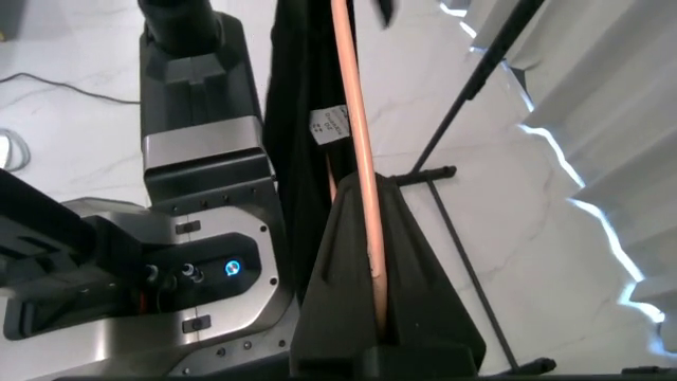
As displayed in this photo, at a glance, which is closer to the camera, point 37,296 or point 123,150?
point 37,296

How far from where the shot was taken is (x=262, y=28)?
1.587 metres

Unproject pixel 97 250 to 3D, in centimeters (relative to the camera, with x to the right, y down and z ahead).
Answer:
(-17.2, 4.3, 24.5)

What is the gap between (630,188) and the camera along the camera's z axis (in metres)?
1.261

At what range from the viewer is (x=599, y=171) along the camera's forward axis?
1.372m

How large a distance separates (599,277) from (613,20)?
3.096 ft

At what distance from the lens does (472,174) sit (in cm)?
139.4

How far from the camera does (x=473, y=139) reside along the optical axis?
58.62 inches

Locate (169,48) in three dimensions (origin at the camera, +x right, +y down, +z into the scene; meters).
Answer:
(-0.223, -0.192, 0.456)

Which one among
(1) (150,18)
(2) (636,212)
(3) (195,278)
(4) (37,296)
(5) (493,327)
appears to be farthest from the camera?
(2) (636,212)

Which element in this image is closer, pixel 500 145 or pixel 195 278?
pixel 195 278

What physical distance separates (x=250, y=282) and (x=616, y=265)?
4.893 ft

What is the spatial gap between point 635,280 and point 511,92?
0.956m

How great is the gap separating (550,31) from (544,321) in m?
1.238

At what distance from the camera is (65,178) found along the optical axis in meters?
1.073

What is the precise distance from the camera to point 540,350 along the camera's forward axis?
1087 millimetres

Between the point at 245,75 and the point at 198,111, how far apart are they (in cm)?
8.8

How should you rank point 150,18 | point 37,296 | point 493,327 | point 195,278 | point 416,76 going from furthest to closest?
point 416,76
point 493,327
point 150,18
point 195,278
point 37,296

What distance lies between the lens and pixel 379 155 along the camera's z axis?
1.357 m

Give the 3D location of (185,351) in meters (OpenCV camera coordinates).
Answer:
(-0.151, 0.162, 0.341)

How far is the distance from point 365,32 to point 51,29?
4.466 feet

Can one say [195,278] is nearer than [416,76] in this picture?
Yes

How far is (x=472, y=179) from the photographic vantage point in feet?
4.533
